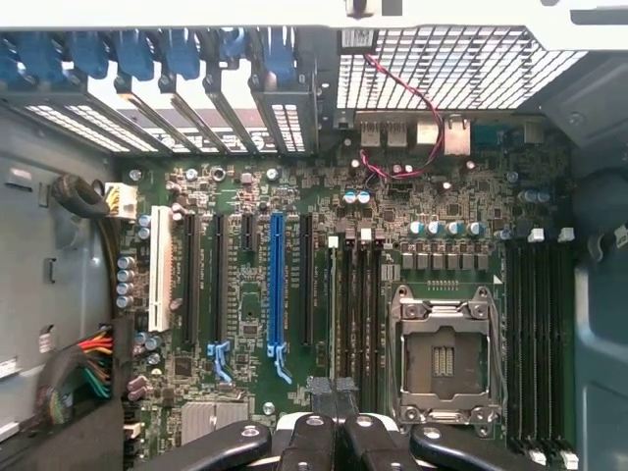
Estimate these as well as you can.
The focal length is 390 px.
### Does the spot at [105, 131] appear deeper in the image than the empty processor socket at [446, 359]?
No.

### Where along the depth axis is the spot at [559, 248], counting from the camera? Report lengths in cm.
26.6 cm or so.

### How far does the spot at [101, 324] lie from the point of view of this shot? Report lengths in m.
The camera is 0.254 m from the spot at [101, 324].

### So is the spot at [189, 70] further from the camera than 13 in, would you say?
No.

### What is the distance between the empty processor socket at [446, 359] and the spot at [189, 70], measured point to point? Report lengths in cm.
Roughly 23.6 cm in a straight line.

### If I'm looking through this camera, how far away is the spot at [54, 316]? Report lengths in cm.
Close to 22.4 cm.

